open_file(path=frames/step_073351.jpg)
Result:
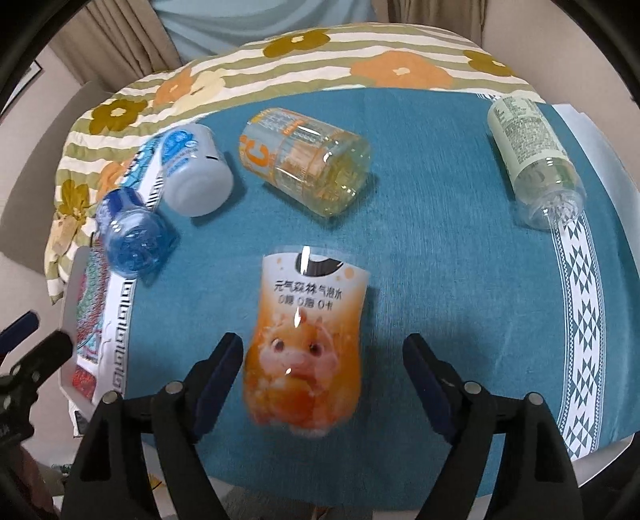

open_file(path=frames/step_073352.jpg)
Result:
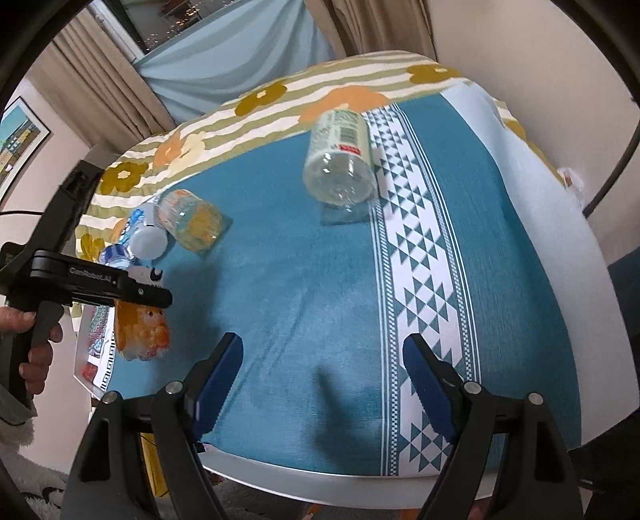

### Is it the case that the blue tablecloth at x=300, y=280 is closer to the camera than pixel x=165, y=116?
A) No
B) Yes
B)

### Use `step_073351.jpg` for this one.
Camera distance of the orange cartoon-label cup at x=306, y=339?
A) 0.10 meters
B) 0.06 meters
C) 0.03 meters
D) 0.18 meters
A)

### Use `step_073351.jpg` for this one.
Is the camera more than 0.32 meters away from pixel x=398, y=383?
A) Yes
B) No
B)

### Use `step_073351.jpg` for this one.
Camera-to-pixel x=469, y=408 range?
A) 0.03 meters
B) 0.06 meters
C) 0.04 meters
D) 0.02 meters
B)

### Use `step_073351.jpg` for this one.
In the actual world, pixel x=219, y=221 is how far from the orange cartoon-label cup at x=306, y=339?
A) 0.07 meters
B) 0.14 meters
B)

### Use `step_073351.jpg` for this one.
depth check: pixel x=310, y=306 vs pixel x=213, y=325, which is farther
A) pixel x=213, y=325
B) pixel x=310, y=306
A)

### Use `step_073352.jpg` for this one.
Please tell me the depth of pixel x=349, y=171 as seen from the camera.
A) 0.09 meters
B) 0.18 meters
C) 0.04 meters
B)

